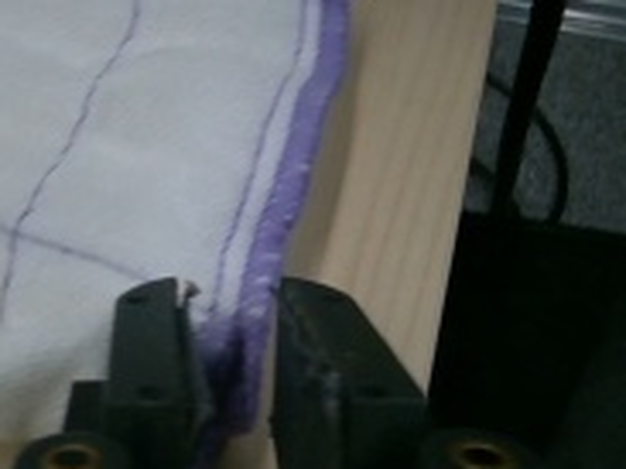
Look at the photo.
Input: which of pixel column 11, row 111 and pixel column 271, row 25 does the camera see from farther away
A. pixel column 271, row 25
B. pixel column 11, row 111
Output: A
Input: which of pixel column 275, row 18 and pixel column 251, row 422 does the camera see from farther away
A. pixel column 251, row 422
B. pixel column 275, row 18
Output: B
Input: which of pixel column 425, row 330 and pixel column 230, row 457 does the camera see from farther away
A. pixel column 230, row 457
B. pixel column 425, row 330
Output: B
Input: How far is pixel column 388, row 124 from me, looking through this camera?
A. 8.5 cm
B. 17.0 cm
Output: B
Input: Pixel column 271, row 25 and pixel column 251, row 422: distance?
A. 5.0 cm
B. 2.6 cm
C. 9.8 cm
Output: C
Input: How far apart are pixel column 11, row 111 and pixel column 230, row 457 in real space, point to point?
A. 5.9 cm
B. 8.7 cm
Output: B
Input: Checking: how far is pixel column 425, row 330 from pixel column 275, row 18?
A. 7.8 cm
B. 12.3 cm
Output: A
